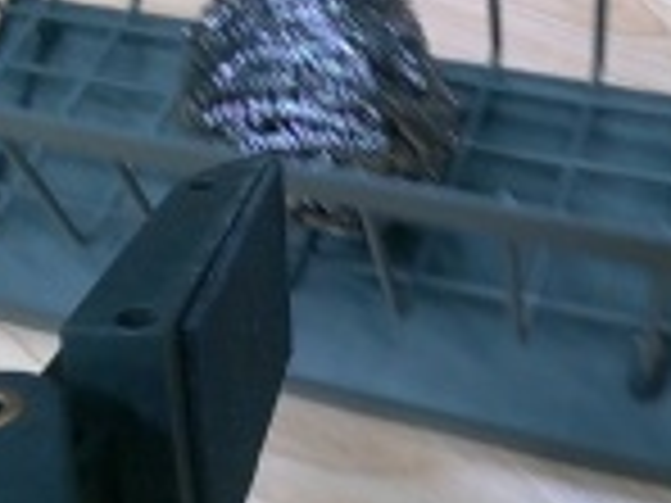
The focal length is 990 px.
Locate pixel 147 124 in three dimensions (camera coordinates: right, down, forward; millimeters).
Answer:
(-51, -35, 279)

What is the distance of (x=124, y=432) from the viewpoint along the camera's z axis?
0.074 meters

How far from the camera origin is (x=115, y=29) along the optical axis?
29.0cm

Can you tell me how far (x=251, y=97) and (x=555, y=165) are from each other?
0.281ft

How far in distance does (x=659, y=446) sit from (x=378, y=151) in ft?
0.315

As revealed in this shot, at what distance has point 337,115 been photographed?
0.190 m

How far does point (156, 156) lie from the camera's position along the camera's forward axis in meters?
0.190

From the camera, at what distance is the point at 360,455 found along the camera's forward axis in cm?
25.0

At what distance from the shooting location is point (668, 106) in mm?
238

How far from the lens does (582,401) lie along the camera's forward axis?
0.750ft

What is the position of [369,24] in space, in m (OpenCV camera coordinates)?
(0.007, -0.046, 0.197)

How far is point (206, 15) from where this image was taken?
0.671ft

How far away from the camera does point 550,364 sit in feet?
0.765

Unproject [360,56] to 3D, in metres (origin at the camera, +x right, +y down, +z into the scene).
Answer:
(0.005, -0.038, 0.193)

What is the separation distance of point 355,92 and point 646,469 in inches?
4.38

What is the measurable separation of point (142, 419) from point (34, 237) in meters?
0.223
